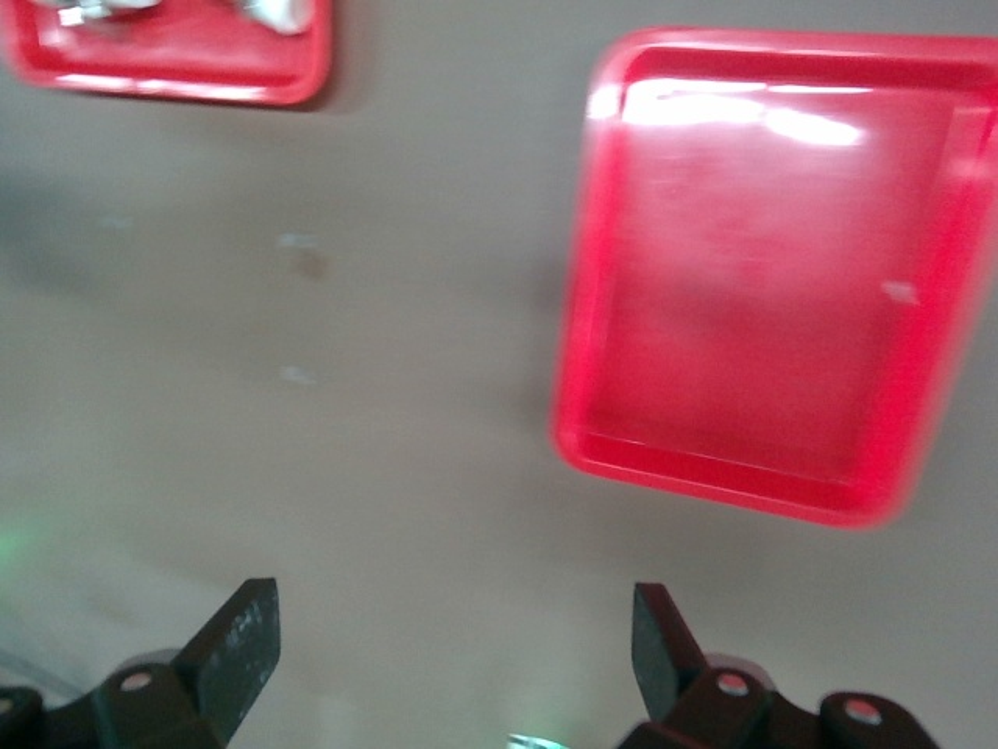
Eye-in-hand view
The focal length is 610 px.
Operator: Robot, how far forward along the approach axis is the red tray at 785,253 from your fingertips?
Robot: 0.288 meters
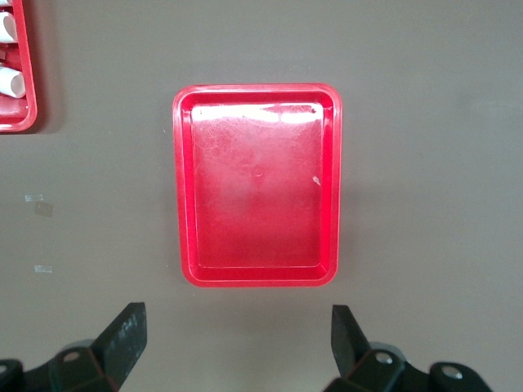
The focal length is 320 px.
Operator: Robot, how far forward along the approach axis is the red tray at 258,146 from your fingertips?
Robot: 0.379 meters
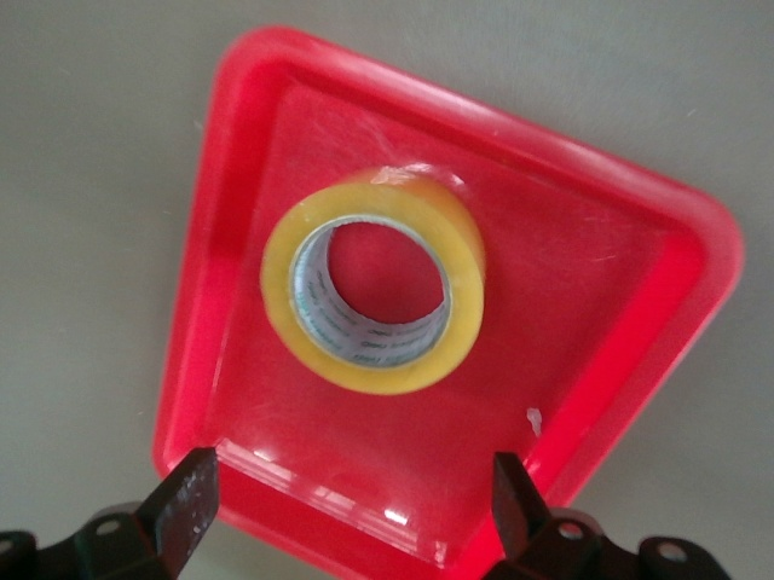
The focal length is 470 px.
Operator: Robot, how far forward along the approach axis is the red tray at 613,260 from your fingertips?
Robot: 0.086 meters
